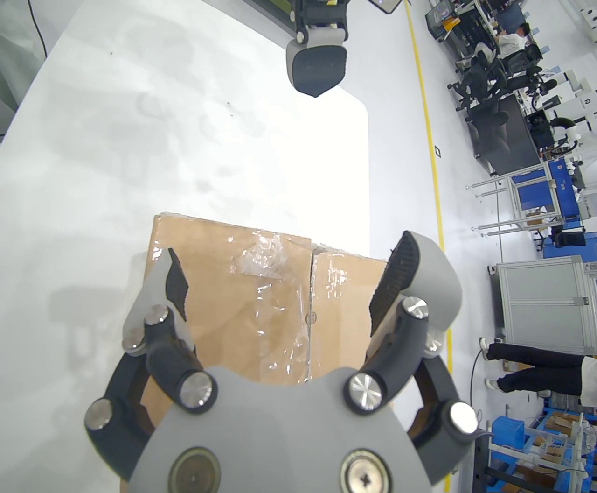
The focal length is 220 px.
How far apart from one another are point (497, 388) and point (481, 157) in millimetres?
2732

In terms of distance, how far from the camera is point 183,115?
32.8 cm

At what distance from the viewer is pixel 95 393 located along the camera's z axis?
229 millimetres

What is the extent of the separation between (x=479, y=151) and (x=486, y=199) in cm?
63.8

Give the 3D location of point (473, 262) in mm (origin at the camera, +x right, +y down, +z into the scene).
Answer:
(1835, 265, 2130)

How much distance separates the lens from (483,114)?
2.62m

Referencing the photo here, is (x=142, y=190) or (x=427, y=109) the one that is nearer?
(x=142, y=190)

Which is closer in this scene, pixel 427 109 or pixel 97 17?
pixel 97 17

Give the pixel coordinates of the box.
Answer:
(232, 304)

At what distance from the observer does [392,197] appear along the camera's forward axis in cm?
158.8

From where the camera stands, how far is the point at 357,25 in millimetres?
1778

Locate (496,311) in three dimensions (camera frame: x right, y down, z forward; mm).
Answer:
(2252, 832, 2262)

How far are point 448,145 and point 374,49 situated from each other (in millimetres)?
1282

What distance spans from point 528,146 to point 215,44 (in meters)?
3.51

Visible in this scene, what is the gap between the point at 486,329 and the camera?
2.06 m

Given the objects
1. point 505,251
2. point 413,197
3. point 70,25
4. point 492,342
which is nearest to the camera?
point 70,25

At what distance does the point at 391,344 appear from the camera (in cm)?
6.7

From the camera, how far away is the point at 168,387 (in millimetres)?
58
